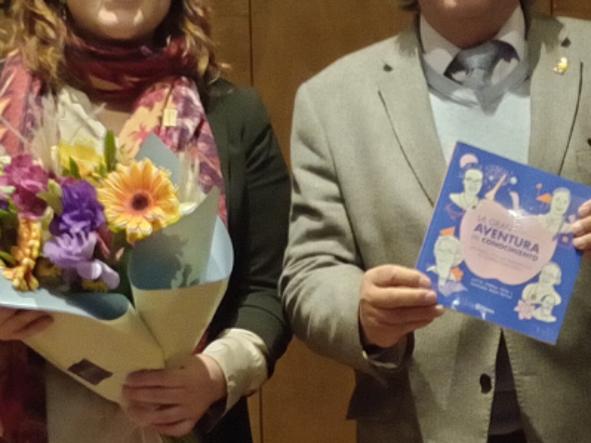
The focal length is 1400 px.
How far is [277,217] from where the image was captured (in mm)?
2015

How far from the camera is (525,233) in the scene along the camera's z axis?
1767mm

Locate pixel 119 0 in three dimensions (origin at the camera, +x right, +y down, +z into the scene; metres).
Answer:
(-0.24, -0.30, 1.98)

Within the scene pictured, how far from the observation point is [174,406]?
5.96 feet

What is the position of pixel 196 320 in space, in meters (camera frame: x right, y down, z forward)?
(-0.12, 0.12, 1.78)

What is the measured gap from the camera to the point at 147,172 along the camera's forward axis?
1.75 m

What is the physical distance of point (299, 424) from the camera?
4147mm

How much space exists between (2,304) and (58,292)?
2.8 inches

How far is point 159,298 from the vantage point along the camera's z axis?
173 cm

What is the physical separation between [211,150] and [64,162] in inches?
9.9

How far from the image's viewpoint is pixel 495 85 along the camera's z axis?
6.49 feet

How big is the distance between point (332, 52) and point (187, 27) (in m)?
2.13

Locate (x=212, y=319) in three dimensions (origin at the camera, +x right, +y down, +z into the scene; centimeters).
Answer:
(-11, 13, 191)

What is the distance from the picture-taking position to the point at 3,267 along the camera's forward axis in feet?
5.71

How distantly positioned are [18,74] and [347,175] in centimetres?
47

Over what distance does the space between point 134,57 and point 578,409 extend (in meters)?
0.78

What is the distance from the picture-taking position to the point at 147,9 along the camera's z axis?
1999 mm

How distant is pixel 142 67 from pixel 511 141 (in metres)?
0.52
